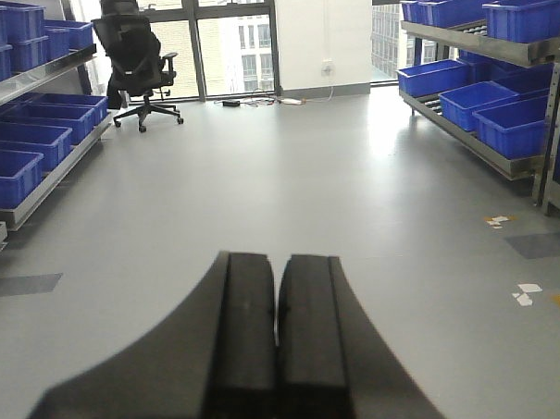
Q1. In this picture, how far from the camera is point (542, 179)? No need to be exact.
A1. 2.1 m.

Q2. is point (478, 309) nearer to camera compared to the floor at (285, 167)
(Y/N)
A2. Y.

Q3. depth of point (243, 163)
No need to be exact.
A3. 3.0 m.

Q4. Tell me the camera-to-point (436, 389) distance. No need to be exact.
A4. 1.3 m.

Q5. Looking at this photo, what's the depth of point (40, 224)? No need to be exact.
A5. 2.3 m.

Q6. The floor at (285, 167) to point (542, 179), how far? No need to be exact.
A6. 1.4 m.

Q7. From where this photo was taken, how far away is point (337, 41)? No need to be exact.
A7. 4.2 m.

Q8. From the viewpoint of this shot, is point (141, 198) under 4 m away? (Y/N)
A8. Y.

